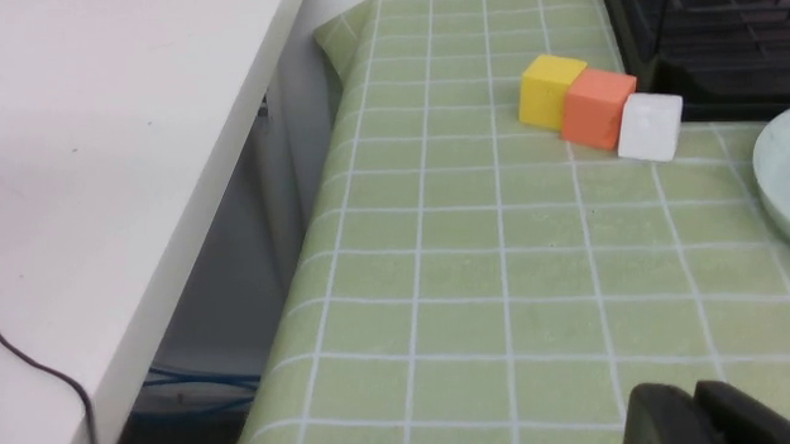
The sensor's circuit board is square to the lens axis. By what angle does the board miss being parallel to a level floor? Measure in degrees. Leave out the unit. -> 52
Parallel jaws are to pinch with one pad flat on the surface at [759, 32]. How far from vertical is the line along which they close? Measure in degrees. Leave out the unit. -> 3
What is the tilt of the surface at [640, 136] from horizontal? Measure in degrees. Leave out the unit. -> 80
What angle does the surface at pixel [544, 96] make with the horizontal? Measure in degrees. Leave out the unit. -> 87
